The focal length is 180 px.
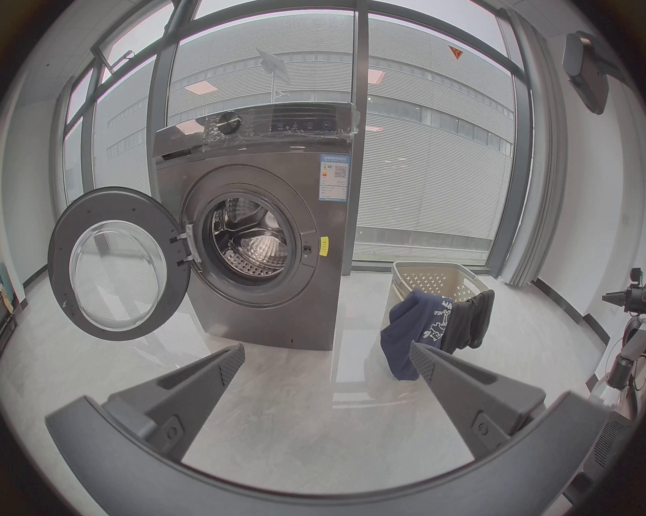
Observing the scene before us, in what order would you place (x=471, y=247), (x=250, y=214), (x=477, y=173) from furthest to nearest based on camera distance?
(x=471, y=247)
(x=477, y=173)
(x=250, y=214)

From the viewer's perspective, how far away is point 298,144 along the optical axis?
0.36 metres

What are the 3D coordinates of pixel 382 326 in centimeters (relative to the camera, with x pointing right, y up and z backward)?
(28.5, -32.9, -78.8)

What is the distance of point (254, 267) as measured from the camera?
0.67 metres

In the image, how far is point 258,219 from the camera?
2.400ft

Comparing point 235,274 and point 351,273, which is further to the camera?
point 351,273

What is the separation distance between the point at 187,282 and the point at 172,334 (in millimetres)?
449

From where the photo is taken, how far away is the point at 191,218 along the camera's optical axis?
0.46 metres

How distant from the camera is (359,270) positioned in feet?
4.34

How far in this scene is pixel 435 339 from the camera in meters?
0.47

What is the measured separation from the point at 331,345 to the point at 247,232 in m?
0.61

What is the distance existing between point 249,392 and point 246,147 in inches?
29.93

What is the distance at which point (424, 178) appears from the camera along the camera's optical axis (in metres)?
1.09

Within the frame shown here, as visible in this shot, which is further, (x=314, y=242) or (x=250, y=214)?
(x=250, y=214)

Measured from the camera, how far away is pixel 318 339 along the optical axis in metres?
0.65

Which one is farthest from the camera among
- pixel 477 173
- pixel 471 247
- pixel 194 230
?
pixel 471 247

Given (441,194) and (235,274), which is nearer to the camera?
(235,274)

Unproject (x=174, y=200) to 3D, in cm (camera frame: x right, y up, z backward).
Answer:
(-45.3, 17.7, -42.5)

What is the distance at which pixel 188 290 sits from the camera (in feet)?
1.90

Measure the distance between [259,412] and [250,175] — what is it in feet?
2.35

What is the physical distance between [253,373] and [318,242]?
0.56m

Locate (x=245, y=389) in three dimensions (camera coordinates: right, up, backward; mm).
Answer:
(-281, -474, -511)

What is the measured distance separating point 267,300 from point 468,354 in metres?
0.94
